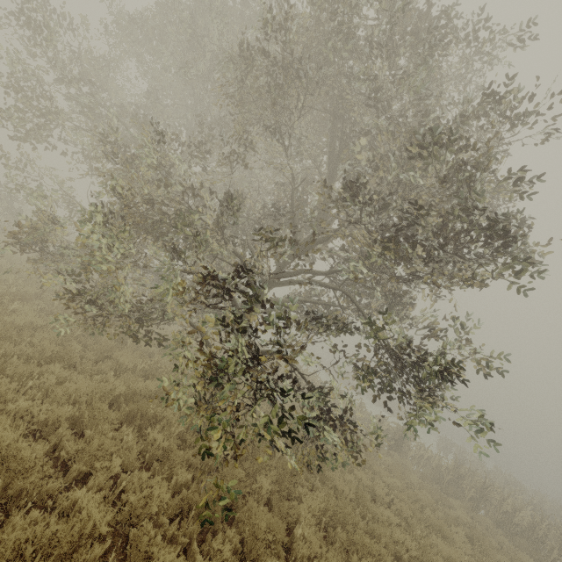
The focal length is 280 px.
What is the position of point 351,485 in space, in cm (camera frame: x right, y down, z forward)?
(209, 602, 829)

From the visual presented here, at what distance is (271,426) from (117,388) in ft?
15.8

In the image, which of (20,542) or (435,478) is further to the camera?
(435,478)

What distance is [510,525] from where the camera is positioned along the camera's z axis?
1265cm

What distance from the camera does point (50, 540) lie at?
3248 mm

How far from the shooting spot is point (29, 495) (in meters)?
3.63

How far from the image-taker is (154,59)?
12.2m

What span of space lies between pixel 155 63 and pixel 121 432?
14759 millimetres

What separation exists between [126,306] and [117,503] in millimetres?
3356

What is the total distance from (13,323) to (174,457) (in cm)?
579

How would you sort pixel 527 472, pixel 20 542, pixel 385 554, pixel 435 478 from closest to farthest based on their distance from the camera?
1. pixel 20 542
2. pixel 385 554
3. pixel 435 478
4. pixel 527 472

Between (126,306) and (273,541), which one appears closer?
(273,541)

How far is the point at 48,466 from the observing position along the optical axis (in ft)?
12.5

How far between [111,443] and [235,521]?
2690 mm

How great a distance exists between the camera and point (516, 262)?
4145mm

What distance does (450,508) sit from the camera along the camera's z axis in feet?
38.4

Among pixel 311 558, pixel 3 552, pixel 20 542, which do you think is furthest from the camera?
pixel 311 558

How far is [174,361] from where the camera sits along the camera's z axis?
11195 mm

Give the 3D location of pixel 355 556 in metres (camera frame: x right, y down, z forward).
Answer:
(1.36, 5.05, 5.15)

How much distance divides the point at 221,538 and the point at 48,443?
322 cm

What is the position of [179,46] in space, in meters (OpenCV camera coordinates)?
(-3.62, -8.38, 10.02)

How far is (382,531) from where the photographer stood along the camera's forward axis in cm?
655

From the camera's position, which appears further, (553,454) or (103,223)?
(553,454)
